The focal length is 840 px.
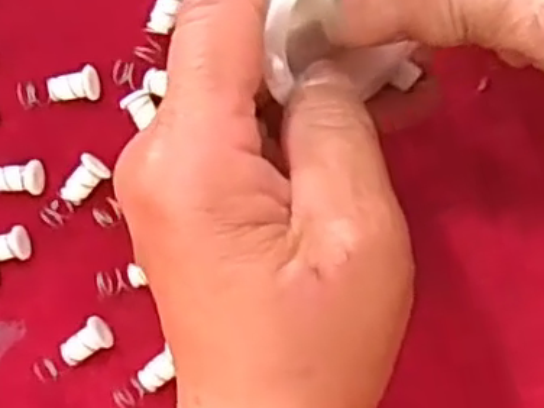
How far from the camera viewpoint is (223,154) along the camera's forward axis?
175 mm

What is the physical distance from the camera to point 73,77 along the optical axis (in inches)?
11.06

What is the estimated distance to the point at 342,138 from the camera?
191mm

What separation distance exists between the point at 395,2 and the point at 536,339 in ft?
0.41

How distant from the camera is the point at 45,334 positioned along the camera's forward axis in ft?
0.95

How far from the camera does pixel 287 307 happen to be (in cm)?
17.3

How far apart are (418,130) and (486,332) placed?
0.219 feet

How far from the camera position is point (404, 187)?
27.0 cm

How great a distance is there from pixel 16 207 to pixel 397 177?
0.13 meters

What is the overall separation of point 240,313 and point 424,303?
0.11m

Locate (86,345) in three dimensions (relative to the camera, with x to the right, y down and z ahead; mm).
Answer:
(-61, 46, 279)

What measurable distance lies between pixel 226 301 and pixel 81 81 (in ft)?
0.44

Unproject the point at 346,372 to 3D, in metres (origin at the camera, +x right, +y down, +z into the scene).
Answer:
(0.016, 0.036, 0.181)

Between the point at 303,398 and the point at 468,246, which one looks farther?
the point at 468,246

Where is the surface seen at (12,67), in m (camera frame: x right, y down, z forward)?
(-0.092, -0.048, 0.293)

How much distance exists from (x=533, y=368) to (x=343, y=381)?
10.7cm

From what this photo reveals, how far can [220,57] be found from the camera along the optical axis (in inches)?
7.09

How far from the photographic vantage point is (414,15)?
0.19 m

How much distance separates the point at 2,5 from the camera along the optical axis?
295 millimetres
